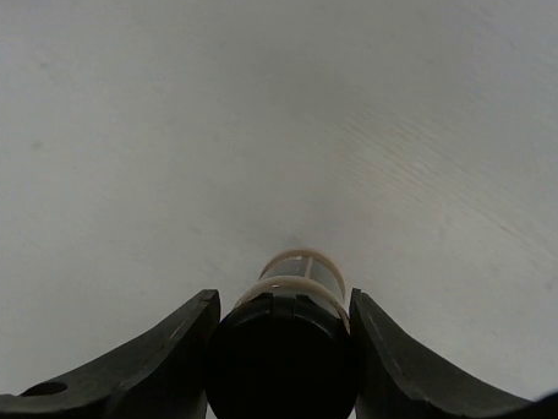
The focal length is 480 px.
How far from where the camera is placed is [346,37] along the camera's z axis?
0.26 meters

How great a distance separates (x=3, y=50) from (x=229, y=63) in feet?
0.43

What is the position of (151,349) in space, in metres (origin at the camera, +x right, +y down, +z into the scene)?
(-0.025, 0.028, 0.094)

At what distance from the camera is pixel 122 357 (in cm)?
9.1

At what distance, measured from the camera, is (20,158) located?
0.29 m

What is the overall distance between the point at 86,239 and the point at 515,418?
276 millimetres

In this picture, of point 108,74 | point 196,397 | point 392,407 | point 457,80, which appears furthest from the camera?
point 108,74

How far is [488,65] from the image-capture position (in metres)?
0.25

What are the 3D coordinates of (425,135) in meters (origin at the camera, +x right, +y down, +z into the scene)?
(0.078, -0.039, 0.254)

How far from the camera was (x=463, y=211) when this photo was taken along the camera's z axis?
0.25m

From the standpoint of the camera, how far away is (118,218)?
0.913ft

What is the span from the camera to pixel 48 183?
284 mm

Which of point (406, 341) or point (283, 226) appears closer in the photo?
point (406, 341)

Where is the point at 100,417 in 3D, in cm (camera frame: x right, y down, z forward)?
(-2.3, 2.7, 6.2)

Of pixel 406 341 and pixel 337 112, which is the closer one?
pixel 406 341

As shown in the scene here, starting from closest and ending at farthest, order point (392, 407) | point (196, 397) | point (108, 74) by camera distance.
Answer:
point (392, 407) → point (196, 397) → point (108, 74)

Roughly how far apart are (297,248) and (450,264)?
0.08 metres

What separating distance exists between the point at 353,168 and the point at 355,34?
7.0cm

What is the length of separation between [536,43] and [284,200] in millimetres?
154

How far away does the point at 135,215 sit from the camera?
27.7 cm

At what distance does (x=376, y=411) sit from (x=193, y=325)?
0.05 metres

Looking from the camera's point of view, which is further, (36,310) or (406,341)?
(36,310)

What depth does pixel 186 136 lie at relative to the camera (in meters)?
0.27
